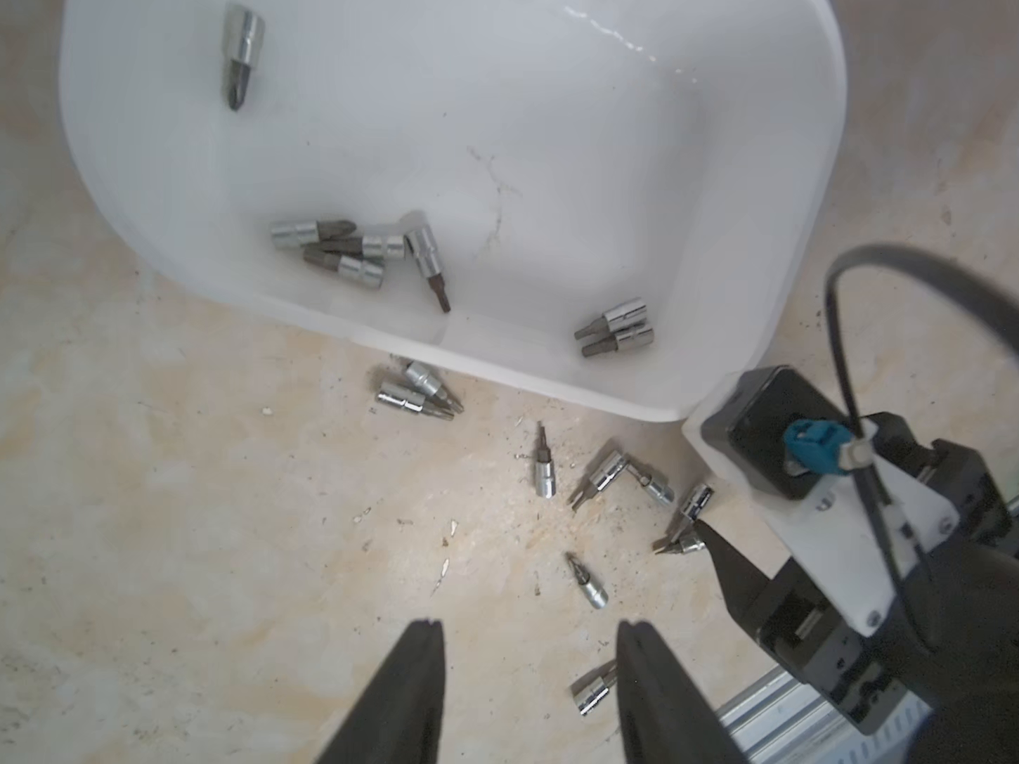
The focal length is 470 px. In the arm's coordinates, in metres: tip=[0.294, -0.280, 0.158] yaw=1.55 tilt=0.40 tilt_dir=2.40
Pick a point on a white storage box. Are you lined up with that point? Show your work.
White storage box: at (774, 140)
Going straight down, the gripper lands at: (432, 418)
Offset right in the picture ≈ 0.143 m
Offset up in the picture ≈ 0.117 m
Picture right, in the arm's axes = (cos(yaw), sin(yaw)) = (cos(1.55), sin(1.55)) = (0.021, 1.000)
Picture up, in the arm's axes = (-sin(yaw), cos(yaw)) = (-1.000, 0.021)
Move = offset right × picture right + offset up × picture up = 0.143 × (0.021, 1.000) + 0.117 × (-1.000, 0.021) = (-0.114, 0.145) m
New position = tip + move = (0.294, -0.280) + (-0.114, 0.145) = (0.180, -0.135) m
Length of the move = √((-0.114)² + 0.145²) = 0.184 m
Lined up (within 0.02 m)? 0.184 ≥ 0.02, so no
